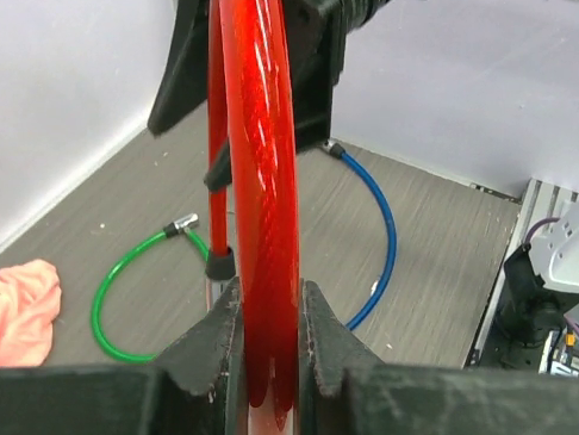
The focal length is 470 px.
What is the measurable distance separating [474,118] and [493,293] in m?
0.310

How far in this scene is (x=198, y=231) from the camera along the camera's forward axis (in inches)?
30.34

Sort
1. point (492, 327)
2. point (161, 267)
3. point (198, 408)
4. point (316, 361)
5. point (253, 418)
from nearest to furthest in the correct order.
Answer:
point (198, 408)
point (316, 361)
point (253, 418)
point (492, 327)
point (161, 267)

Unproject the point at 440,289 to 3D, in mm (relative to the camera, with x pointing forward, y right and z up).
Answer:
(702, 225, -108)

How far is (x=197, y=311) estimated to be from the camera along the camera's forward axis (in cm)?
67.3

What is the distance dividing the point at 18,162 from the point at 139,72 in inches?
11.92

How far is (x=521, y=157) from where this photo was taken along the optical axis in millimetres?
830

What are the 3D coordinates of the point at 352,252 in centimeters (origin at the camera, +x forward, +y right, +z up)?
(74.6, 9.9, -5.6)

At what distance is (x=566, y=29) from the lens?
664 mm

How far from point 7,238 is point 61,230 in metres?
0.088

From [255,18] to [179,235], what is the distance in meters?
0.710

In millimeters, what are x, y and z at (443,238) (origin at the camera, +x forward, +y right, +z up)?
(764, 250, -35)

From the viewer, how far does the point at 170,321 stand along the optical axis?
66.3 cm

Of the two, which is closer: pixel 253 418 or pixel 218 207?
pixel 253 418

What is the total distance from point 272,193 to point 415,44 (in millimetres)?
780

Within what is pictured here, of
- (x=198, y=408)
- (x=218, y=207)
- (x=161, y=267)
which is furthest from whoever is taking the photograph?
(x=161, y=267)

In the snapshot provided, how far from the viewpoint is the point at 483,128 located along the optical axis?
2.702 ft

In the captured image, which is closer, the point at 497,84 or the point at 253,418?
the point at 253,418

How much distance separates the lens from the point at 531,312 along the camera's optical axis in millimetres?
557

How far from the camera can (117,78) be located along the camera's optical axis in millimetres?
875

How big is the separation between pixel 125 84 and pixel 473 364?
2.537 feet

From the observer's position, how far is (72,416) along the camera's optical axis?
32mm

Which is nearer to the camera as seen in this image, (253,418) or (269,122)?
(269,122)
